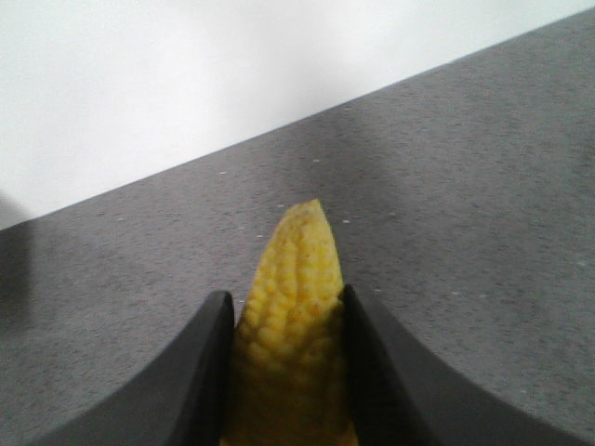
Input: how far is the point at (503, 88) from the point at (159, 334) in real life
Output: about 45.9 cm
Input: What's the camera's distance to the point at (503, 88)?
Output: about 51.5 cm
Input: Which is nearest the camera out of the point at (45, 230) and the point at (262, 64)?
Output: the point at (262, 64)
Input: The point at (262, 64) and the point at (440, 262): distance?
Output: about 27.3 cm
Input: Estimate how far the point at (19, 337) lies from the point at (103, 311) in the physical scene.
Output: about 10.5 cm
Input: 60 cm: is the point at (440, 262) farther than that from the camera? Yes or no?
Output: no
